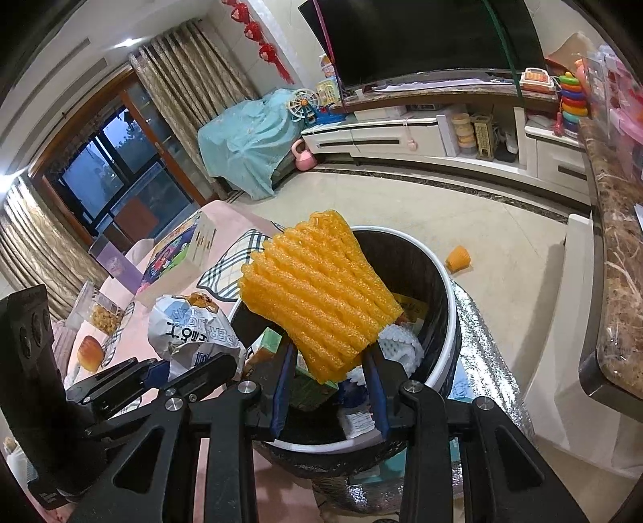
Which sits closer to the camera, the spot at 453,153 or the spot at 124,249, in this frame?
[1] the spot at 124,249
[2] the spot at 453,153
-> 2
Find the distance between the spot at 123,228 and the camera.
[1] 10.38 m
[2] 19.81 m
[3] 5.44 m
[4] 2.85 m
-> 4
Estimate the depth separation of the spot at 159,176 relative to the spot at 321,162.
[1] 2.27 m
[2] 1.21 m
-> 2
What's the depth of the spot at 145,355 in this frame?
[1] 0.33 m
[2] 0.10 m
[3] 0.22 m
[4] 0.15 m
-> 1
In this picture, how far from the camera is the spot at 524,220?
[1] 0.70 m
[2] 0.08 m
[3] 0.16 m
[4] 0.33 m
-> 1
